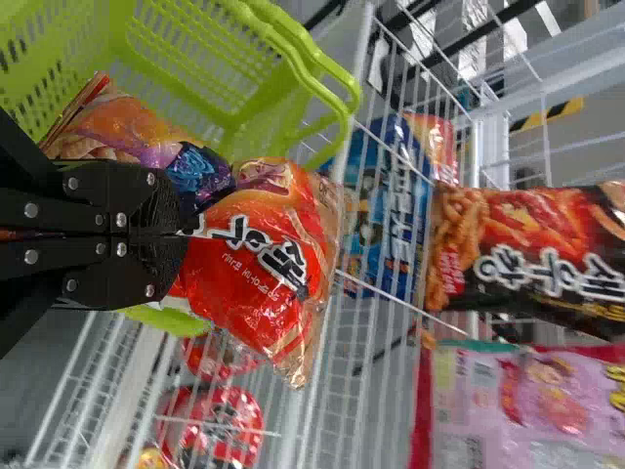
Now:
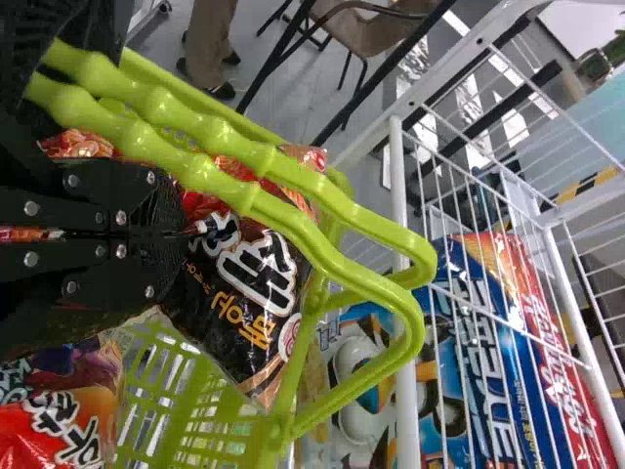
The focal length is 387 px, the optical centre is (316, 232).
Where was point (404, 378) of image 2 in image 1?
[337, 177]
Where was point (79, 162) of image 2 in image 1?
on the gripper
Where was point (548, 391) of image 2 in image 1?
hidden
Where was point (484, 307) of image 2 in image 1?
[411, 167]
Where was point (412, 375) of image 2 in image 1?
[343, 176]
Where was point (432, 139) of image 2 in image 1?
[427, 41]
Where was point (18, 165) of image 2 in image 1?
on the gripper
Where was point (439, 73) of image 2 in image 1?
out of view
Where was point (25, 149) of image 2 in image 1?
on the gripper
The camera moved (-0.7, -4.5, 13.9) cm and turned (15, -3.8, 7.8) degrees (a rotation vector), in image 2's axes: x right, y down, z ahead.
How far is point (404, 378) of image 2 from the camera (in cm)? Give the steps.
In image 1: (337, 177)
Lens distortion: small
Corrected for the turn = (337, 177) rotated by (-15, 3.8, -7.8) degrees = (362, 274)
Parallax in y = 274 - 378 = -104 px
Pixels from centre = 274 - 232 = 42 px
Depth = (focal length * move down - pixels from centre * move ahead) / parallax = (387 * (-4.5) - 42 * 13.9) / (-104) = (-1741.5 - 583.8) / (-104) = -2325.3 / (-104) = 22.4 cm
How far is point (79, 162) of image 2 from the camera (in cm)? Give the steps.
In image 1: it moves with the camera, so can't triangulate
Depth ≈ 11.3 cm
